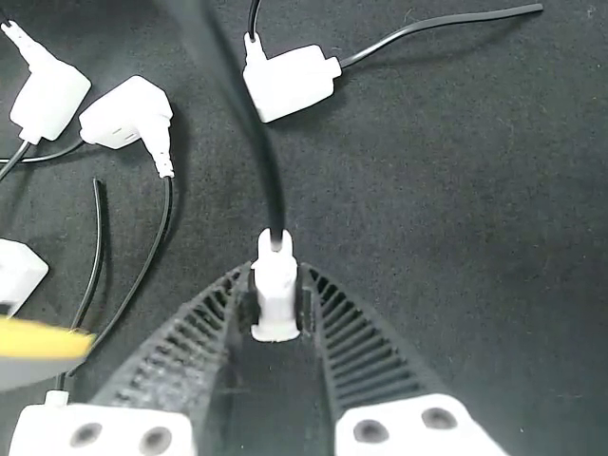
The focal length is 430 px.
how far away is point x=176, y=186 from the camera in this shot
0.268 metres

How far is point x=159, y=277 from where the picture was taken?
0.255 metres

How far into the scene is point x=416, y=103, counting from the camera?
0.256 metres

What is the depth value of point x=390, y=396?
0.084 metres

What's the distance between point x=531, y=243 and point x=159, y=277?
0.207 metres

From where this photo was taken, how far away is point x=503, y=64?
0.253 metres

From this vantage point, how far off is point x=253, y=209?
0.257 metres

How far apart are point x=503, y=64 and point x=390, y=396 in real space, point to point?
0.234 metres

